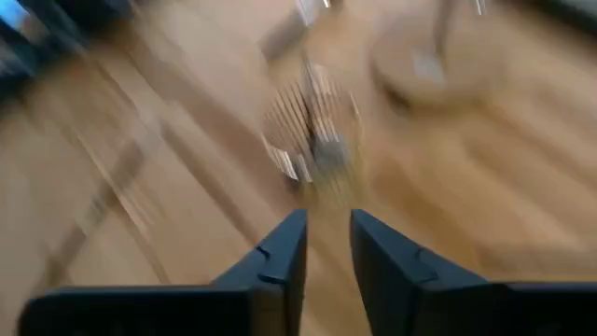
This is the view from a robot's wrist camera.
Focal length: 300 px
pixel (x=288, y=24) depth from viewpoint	40.0 centimeters
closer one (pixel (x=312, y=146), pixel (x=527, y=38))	pixel (x=312, y=146)
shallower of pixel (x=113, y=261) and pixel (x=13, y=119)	pixel (x=113, y=261)
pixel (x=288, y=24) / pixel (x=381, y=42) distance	13.8 centimeters
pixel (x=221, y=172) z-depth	35.4 centimeters
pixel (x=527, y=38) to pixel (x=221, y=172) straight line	37.1 centimeters
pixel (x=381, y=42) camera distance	32.6 centimeters
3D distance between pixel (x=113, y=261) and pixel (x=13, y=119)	29.3 centimeters
